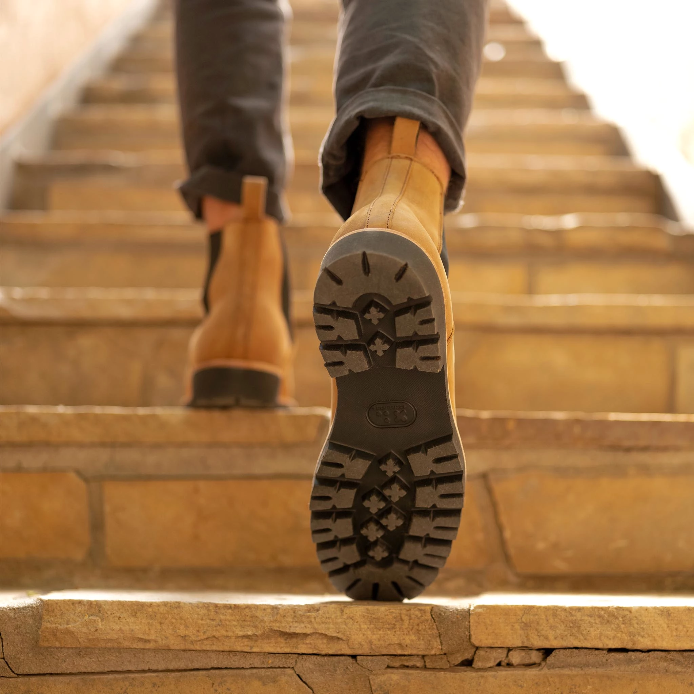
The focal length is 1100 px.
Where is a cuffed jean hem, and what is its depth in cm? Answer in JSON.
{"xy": [352, 145], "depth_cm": 90.8}
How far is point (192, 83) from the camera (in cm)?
112.8
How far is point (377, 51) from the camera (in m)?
0.876
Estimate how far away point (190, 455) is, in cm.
108.5
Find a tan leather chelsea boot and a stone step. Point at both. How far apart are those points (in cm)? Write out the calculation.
Tan leather chelsea boot: pixel (390, 378), depth ≈ 83.8 cm
Stone step: pixel (484, 184), depth ≈ 196.4 cm
Gap in the image plane ≈ 37.7 cm
Depth gap = 196.4 - 83.8 = 112.6 cm
Total distance = sqrt(gap in the image plane^2 + depth gap^2) = sqrt(37.7^2 + 112.6^2) = 118.7 cm
